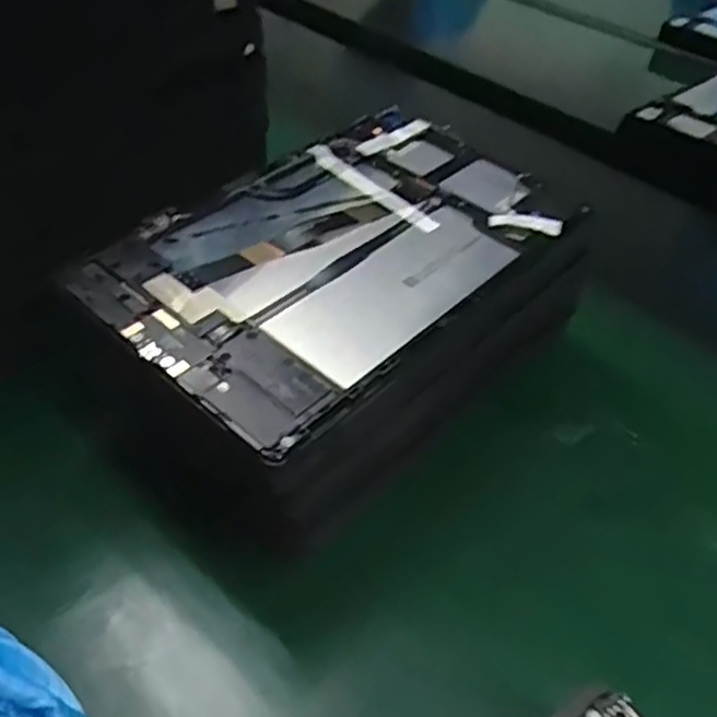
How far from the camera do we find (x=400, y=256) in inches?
13.49

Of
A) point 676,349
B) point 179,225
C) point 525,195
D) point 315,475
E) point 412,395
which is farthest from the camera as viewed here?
point 676,349

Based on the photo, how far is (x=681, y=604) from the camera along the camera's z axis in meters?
0.34

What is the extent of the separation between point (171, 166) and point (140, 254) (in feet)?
0.52

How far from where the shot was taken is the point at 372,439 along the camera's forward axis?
0.30m

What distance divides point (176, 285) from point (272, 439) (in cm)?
10.2

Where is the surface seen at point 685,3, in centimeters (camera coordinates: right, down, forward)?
(58.5, -63.4, 126.5)

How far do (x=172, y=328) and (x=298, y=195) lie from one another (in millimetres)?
118

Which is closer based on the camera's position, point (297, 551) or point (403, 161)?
point (297, 551)

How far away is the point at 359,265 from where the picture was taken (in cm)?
33.5

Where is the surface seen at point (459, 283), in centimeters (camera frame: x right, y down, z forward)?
(4.7, -3.5, 32.9)

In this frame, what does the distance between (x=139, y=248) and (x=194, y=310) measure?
0.171ft

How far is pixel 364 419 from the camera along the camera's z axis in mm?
282

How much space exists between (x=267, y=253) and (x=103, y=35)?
0.12m

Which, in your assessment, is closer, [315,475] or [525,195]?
[315,475]

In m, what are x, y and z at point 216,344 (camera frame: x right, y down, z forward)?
(-0.058, -0.006, 0.285)

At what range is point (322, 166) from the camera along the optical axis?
39.3 cm

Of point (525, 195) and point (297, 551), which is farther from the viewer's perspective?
point (525, 195)

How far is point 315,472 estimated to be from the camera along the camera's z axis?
27.7cm

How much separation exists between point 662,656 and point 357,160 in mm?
302

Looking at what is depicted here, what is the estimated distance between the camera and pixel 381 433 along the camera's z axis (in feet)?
0.99

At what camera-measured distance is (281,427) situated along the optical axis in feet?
0.84

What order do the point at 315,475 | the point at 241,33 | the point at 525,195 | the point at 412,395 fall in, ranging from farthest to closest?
the point at 241,33
the point at 525,195
the point at 412,395
the point at 315,475
